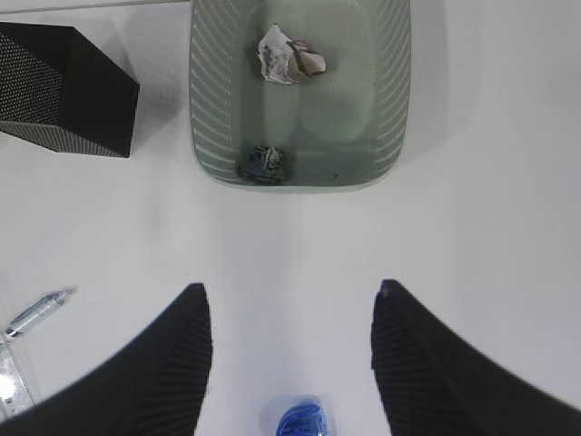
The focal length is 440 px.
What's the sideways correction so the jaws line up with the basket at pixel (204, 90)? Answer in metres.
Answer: Left: 0.060 metres.
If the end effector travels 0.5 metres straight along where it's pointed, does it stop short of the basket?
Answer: No.
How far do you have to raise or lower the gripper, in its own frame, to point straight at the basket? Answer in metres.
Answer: Up: 0.007 metres.
